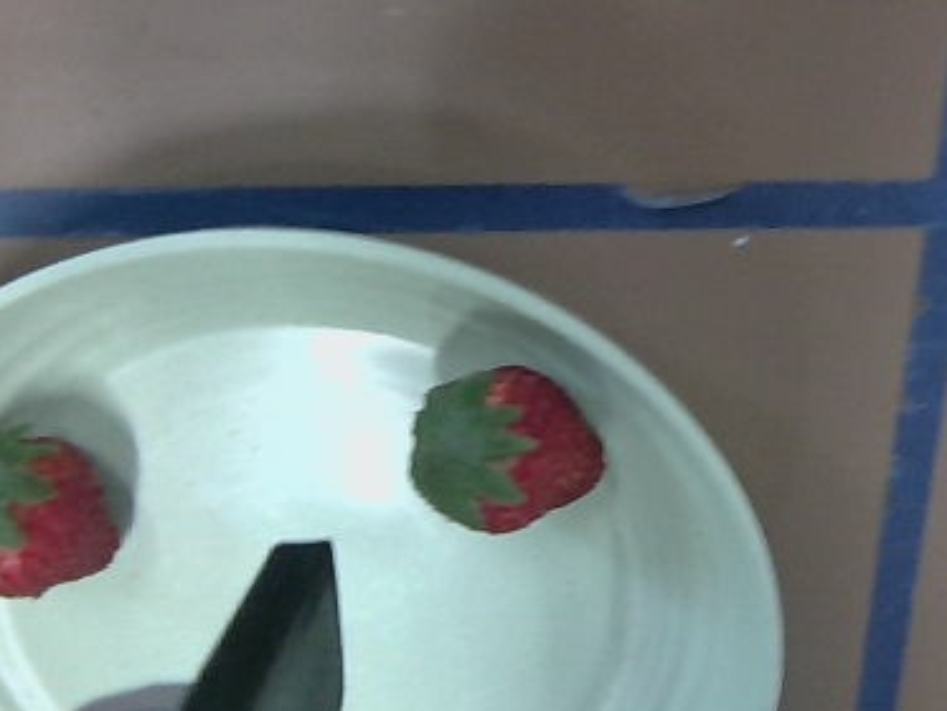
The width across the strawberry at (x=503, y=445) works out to 0.032 meters.
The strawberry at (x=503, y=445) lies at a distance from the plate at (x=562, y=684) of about 0.082 meters.
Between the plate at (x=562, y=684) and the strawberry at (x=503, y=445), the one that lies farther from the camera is the plate.
